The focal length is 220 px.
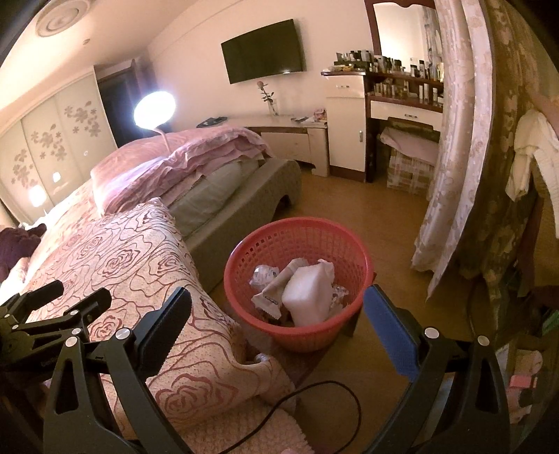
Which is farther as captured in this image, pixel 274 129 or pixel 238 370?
pixel 274 129

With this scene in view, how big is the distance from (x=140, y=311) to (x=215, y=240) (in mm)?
692

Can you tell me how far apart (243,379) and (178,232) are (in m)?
0.333

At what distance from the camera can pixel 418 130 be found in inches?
43.92

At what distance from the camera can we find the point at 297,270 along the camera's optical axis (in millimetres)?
326

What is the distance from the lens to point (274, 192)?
113.5cm

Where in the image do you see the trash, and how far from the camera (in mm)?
(307, 293), 272 mm

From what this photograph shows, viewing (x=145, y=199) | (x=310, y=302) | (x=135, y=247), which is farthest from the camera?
(x=145, y=199)

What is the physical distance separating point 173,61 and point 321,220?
3466 millimetres

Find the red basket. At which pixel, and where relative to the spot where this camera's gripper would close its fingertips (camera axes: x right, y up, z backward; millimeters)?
(244, 244), offset (-53, 13, -209)

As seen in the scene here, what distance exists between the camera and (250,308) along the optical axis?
0.314 meters

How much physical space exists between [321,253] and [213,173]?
28.13 inches

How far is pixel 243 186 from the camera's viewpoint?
1.056m

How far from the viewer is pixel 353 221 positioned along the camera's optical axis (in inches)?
44.94

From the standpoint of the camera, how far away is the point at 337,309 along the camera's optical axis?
0.321 metres

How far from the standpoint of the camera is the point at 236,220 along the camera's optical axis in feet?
3.160

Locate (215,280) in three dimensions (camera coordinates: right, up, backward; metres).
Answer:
(-0.286, -0.232, -0.944)

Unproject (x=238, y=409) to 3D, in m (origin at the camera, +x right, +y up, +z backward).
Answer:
(-0.042, -0.195, -0.170)
